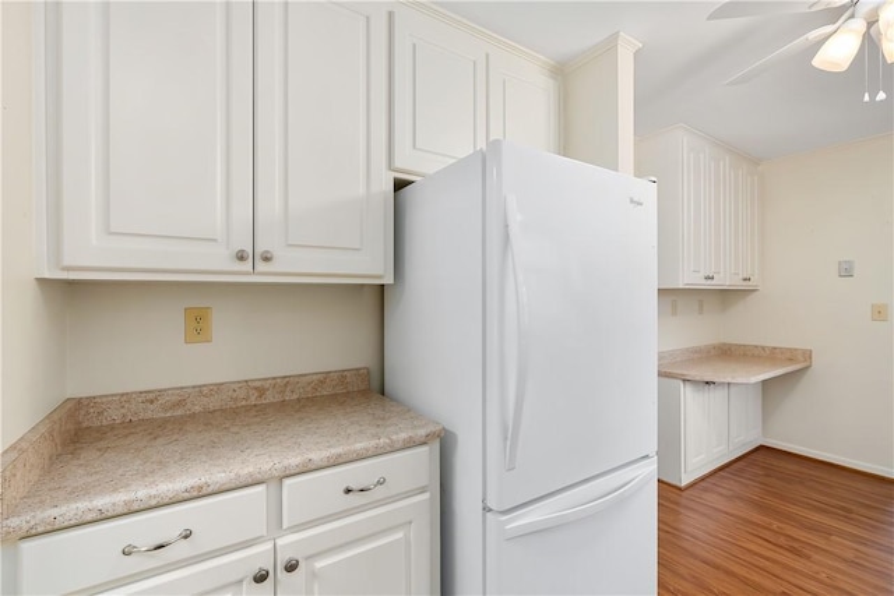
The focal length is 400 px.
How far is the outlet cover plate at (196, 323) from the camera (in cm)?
142.1
